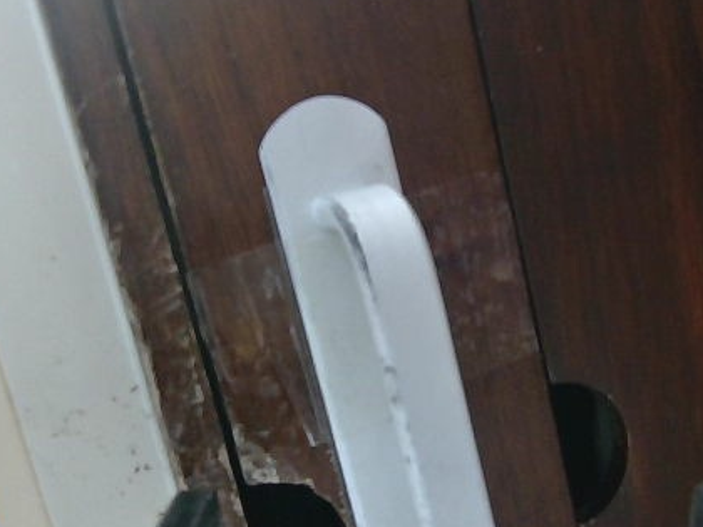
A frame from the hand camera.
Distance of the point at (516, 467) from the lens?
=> 19.4 centimetres
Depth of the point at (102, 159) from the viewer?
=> 16.9 centimetres
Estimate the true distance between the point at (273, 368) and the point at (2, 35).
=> 8.9 centimetres
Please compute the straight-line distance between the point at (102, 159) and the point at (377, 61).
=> 6.4 centimetres
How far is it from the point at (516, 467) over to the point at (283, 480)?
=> 5.9 centimetres
